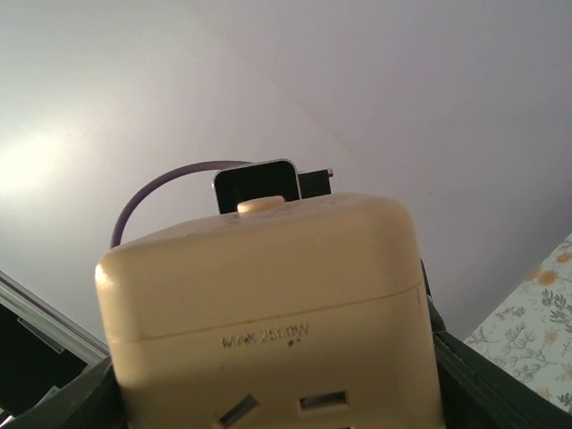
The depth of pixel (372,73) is 60.5 centimetres.
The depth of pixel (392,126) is 62.0 centimetres.
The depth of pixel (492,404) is 6.2 centimetres.
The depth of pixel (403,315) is 6.0 centimetres.
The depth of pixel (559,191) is 63.2 centimetres.
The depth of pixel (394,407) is 6.2 centimetres.
